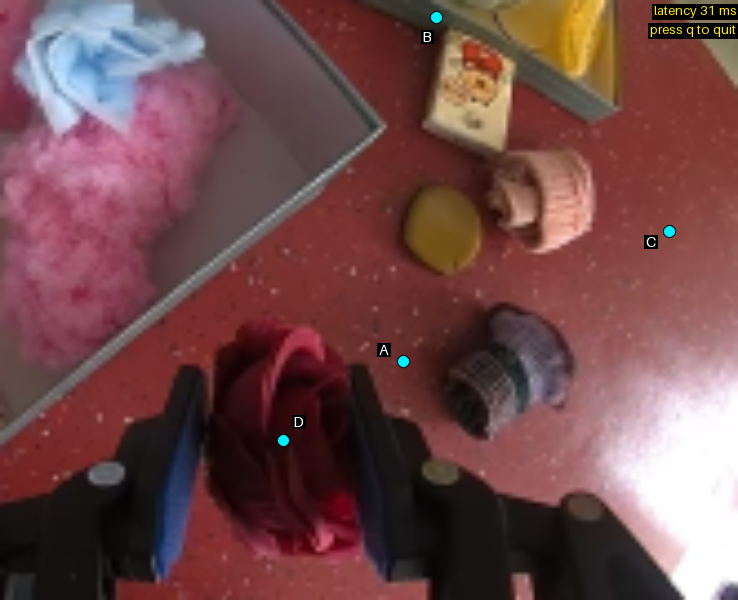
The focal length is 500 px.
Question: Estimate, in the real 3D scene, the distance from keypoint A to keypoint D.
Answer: About 20.2 cm.

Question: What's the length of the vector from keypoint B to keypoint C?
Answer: Around 27.6 cm, point to point.

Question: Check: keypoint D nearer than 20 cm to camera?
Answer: Yes.

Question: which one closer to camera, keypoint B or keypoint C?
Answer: I'd say keypoint B.

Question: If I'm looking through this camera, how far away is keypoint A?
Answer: Its depth is about 29.5 cm.

